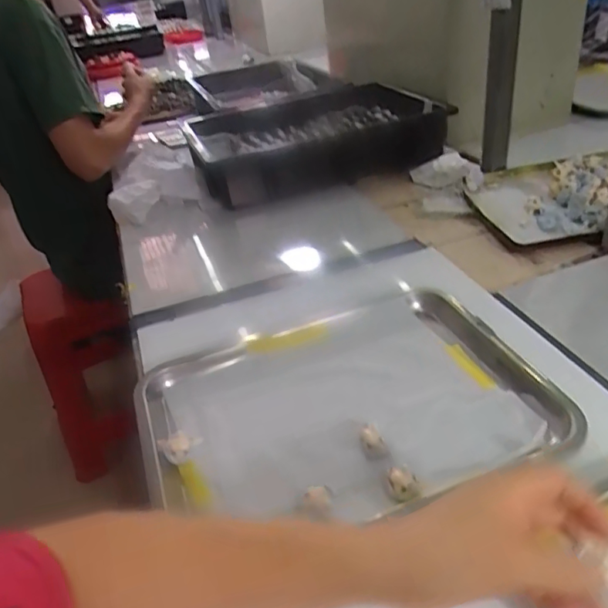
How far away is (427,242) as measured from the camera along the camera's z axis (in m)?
0.77

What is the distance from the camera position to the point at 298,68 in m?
1.62

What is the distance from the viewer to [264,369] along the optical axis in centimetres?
55.1

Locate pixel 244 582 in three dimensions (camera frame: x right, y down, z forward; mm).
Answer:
(-32, 147, 281)

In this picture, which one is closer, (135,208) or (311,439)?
(311,439)

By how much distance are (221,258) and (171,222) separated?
5.34 inches

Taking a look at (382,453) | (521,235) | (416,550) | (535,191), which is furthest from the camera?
(535,191)

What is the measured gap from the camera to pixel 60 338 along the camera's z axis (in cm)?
142.1

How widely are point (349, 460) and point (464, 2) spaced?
2.727 feet

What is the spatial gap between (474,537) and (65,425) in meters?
1.90

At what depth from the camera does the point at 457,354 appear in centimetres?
54.1

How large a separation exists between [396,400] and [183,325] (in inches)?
11.34

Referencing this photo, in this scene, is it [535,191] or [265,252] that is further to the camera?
[265,252]

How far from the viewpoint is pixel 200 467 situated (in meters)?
0.46

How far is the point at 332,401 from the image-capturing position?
1.605 ft

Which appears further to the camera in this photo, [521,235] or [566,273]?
[521,235]

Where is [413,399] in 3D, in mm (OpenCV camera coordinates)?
(100, 87, 489)

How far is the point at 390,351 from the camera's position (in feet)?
1.79

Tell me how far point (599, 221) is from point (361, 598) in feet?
2.11

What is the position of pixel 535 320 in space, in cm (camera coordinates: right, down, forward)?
(25.2, 1.8, 58.9)

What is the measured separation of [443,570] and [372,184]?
31.14 inches

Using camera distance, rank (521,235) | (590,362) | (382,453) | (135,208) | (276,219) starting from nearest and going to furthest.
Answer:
(382,453) → (590,362) → (521,235) → (135,208) → (276,219)

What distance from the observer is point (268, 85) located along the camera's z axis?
1680 mm
